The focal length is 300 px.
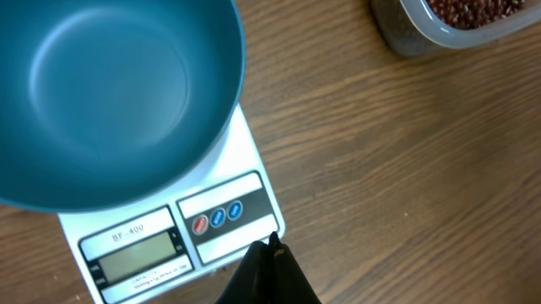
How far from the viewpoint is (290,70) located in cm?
27.5

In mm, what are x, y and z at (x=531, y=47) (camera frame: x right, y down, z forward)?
(292, -116, 325)

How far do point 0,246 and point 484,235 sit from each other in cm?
42.4

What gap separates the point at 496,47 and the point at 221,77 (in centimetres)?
31.1

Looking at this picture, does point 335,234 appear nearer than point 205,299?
No

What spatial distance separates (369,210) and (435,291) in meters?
0.102

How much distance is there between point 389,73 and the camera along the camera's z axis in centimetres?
29.3

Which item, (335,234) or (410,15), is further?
(335,234)

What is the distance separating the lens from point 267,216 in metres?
0.242

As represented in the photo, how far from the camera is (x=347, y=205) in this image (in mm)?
271

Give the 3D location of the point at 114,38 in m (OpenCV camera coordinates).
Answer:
(-0.113, -0.082, 0.214)

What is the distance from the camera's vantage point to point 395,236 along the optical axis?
0.276m

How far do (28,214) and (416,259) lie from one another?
33.2cm

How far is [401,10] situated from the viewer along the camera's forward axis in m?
0.250

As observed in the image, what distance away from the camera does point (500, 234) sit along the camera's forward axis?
0.969 feet

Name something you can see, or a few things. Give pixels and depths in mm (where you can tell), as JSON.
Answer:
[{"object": "clear tub", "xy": [455, 28]}, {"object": "white scale", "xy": [227, 214], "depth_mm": 235}, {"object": "bright blue bowl", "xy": [100, 88], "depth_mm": 212}]

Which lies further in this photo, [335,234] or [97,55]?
[335,234]

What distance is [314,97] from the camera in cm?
27.7
